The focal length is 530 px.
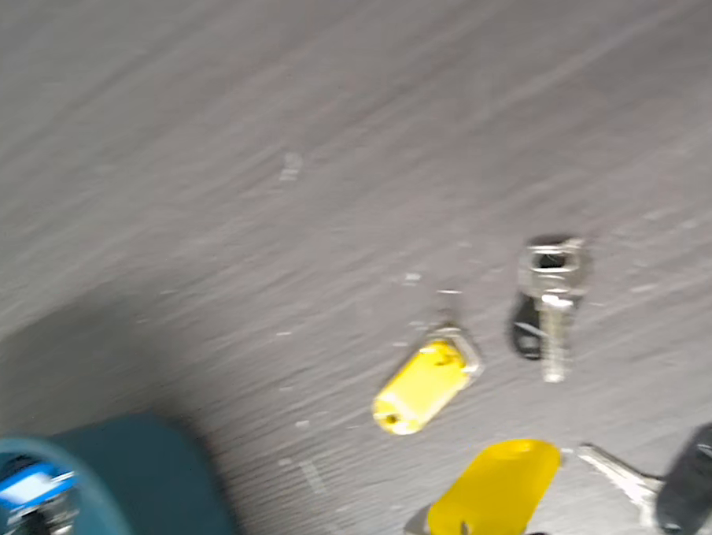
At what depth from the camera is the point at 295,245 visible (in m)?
0.262

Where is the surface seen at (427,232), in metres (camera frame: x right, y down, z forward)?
(0.032, -0.014, 0.231)

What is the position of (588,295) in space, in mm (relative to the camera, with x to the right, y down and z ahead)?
(95, 10, 201)

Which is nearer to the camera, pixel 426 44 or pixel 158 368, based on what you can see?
pixel 426 44

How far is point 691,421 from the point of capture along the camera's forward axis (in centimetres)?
18.5

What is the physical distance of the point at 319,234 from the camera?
10.07 inches

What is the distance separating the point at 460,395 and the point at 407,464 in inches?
1.65

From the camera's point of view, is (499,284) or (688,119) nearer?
(688,119)

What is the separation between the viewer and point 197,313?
29.1 cm

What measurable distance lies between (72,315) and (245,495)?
132mm

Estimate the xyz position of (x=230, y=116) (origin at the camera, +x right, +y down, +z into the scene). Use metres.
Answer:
(-0.054, -0.065, 0.272)

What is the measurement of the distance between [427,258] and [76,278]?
198 mm

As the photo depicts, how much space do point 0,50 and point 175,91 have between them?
110 mm

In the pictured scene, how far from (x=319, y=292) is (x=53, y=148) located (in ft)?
0.539

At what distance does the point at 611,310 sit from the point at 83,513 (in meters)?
0.297

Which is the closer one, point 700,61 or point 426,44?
point 700,61

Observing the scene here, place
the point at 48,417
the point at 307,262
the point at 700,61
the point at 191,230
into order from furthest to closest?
1. the point at 48,417
2. the point at 191,230
3. the point at 307,262
4. the point at 700,61

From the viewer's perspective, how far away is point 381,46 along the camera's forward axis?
0.234 m

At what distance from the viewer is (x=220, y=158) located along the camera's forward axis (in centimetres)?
27.7

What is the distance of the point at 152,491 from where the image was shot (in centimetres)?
24.3

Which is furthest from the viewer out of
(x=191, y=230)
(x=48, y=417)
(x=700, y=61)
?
(x=48, y=417)

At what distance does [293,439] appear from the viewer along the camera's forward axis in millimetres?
272

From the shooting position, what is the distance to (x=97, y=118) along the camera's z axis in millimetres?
309
